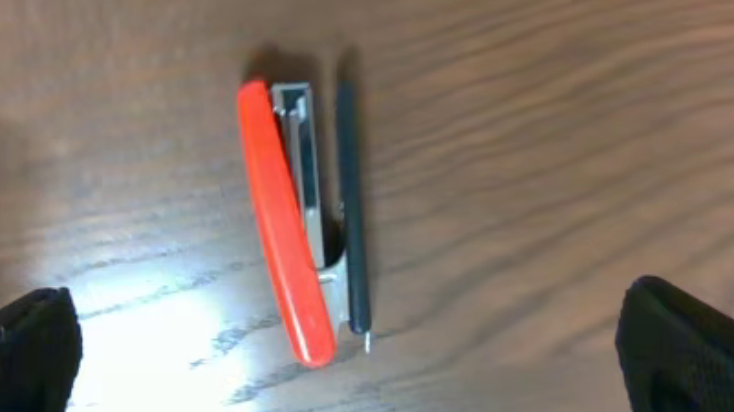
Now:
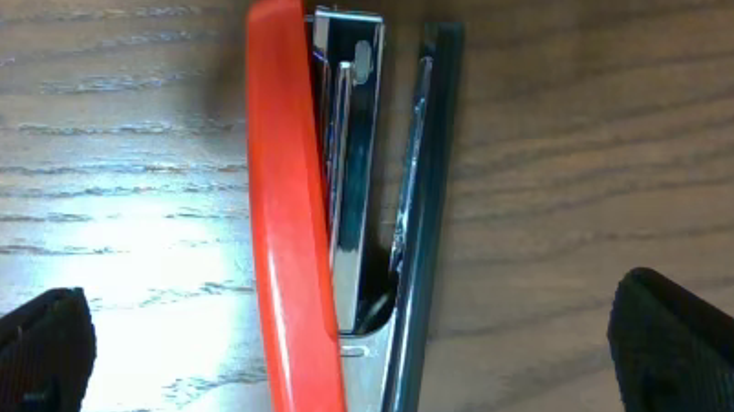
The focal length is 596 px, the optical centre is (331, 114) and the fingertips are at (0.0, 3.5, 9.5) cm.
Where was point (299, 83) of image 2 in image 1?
[269, 126]
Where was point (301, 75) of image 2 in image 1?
[269, 122]
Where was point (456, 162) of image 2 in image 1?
[367, 160]
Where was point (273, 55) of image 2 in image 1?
[253, 113]
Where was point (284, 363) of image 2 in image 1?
[286, 291]
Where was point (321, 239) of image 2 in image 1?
[296, 213]
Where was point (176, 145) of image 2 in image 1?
[204, 181]
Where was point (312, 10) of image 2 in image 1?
[270, 86]
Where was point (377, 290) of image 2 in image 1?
[336, 247]
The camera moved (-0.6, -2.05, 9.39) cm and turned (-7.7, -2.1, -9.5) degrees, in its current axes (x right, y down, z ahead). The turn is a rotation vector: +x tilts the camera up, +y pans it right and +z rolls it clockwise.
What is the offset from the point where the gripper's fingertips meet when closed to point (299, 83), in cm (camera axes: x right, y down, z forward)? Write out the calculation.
Same point in image 1: (269, 126)
Lens distortion: small
Corrected for the turn = (269, 126) rotated by (7.7, 2.1, 9.5) degrees = (296, 37)
Disparity in y = 37 - 83 = -46 px
Pixels from centre = 37 - 114 = -77 px
Depth = (focal length × move down - pixels from centre × move ahead) / disparity = (596 × (-2.05) - (-77) × 9.39) / (-46) = (-1221.8 - (-723.03)) / (-46) = -498.77 / (-46) = 10.8 cm
Right of the camera = (x - centre x) × depth / focal length = (299 - 331) × 10.8 / 596 = -0.6 cm
Down from the camera = (y - centre y) × depth / focal length = (83 - 114) × 10.8 / 596 = -0.6 cm
From the fingertips = (right, down, depth) - fingertips = (-0.6, -0.6, 10.8) - (0.0, 3.5, 9.5) = (-0.6, -4.1, 1.3) cm
Would closing now pinch that exact spot? no
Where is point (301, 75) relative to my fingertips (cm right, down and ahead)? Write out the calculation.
Same point in image 1: (269, 122)
Lens distortion: small
Corrected for the turn = (269, 122) rotated by (7.7, 2.1, 9.5) degrees = (297, 33)
Disparity in y = 33 - 75 = -42 px
Pixels from centre = 33 - 114 = -81 px
Depth = (focal length × move down - pixels from centre × move ahead) / disparity = (596 × (-2.05) - (-81) × 9.39) / (-42) = (-1221.8 - (-760.59)) / (-42) = -461.21 / (-42) = 11.0 cm
Right of the camera = (x - centre x) × depth / focal length = (301 - 331) × 11.0 / 596 = -0.6 cm
Down from the camera = (y - centre y) × depth / focal length = (75 - 114) × 11.0 / 596 = -0.7 cm
From the fingertips = (right, down, depth) - fingertips = (-0.6, -0.7, 11.0) - (0.0, 3.5, 9.5) = (-0.6, -4.2, 1.5) cm
Would closing now pinch that exact spot? no
